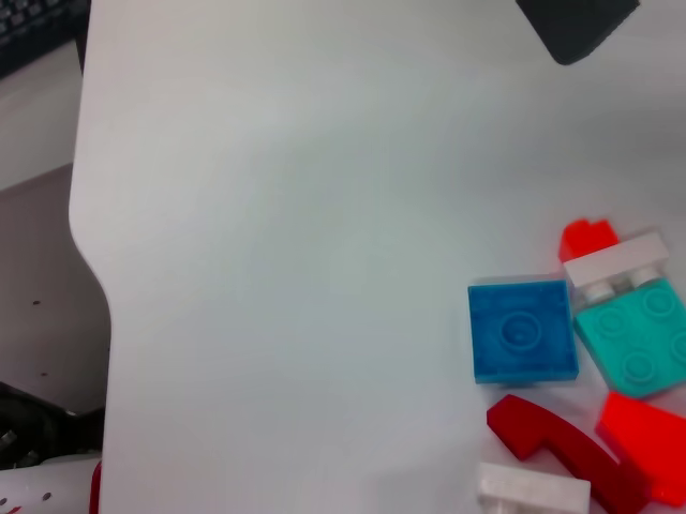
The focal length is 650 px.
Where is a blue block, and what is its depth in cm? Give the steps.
Pixel: (523, 331)
Edges: (518, 280), (527, 384)
Apparent size = √((527 - 518)² + (384 - 280)²) = 104 px
Physical size ≈ 3.4 cm
Distance = focal length × physical size / apparent size = 650 × 3.4 / 104 = 21.2 cm
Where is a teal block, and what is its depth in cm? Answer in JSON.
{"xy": [634, 341], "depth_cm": 20.4}
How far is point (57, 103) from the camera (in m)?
0.61
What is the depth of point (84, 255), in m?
0.28
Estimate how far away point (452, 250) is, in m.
0.24
